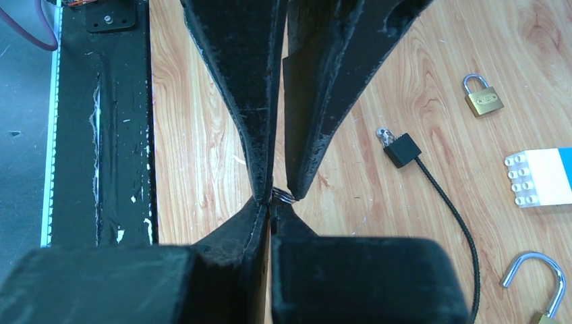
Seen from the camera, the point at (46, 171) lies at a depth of 0.357 meters.
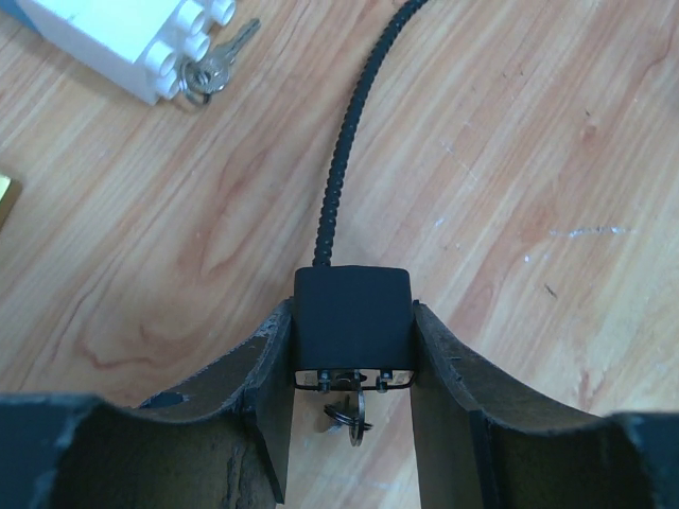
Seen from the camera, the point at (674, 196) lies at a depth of 0.201 meters.
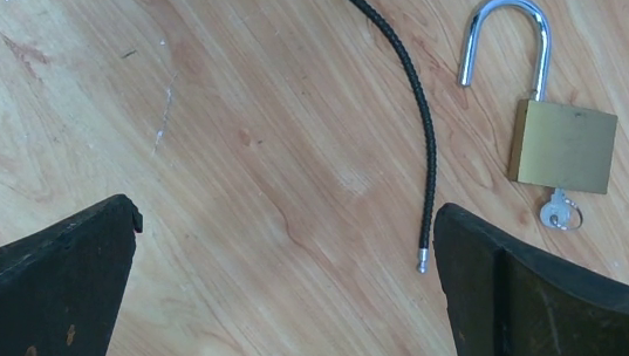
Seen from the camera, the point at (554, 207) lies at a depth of 0.315 meters.
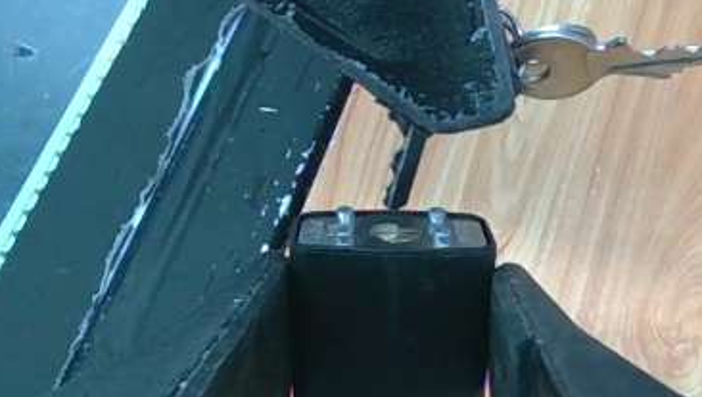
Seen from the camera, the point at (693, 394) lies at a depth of 0.290 meters.
